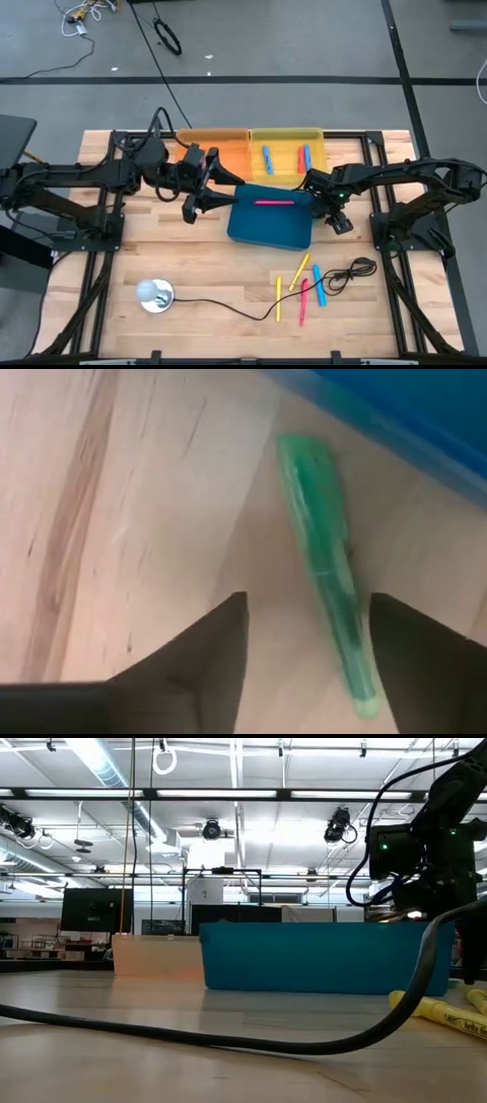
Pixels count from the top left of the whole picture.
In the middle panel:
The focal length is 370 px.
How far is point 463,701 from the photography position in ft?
0.199

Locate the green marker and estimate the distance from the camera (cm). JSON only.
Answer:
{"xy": [328, 568], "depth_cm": 10.8}

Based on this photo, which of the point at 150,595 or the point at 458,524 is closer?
the point at 458,524

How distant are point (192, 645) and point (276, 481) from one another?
0.183 ft

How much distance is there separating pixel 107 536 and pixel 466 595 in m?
0.113

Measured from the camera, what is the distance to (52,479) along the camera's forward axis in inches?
4.71

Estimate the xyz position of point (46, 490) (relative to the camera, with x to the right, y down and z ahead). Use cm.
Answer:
(-6.1, -1.9, 12.1)

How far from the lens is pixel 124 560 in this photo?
12.2 centimetres

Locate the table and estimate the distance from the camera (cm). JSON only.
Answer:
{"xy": [54, 510], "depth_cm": 12.2}

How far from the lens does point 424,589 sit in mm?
107

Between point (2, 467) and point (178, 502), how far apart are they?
2.26 inches

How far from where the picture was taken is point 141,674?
6.2cm

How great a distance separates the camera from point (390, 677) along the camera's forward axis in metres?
0.090

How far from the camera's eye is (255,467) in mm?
108

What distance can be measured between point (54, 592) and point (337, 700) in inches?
3.97

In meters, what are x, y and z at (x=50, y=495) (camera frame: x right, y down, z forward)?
(-0.060, -0.018, 0.121)

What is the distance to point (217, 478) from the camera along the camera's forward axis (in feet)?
0.363
